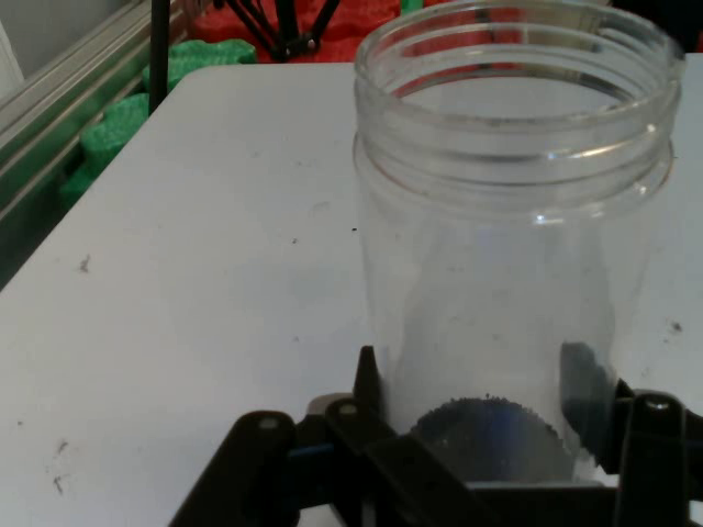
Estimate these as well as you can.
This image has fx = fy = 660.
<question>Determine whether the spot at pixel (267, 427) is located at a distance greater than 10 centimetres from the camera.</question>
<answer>yes</answer>
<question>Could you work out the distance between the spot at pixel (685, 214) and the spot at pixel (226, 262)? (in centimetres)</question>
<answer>26.2 centimetres</answer>
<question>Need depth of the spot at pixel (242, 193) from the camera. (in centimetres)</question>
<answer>44.1 centimetres</answer>
